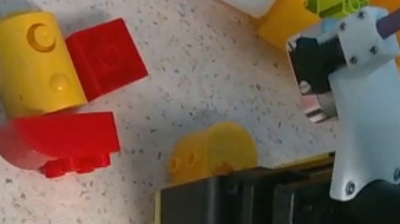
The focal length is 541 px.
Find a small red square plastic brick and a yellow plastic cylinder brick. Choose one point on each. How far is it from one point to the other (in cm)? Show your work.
Small red square plastic brick: pixel (108, 58), depth ≈ 26.4 cm
Yellow plastic cylinder brick: pixel (30, 61), depth ≈ 23.2 cm
Offset in the image plane ≈ 2.9 cm
Depth offset = 26.4 − 23.2 = 3.2 cm
Distance = √(offset in the image plane² + depth offset²) = √(2.9² + 3.2²) = 4.3 cm
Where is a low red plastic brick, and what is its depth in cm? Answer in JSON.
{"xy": [60, 141], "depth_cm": 23.1}
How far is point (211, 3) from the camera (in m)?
0.343
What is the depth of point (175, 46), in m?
0.321
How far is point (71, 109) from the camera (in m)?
0.258
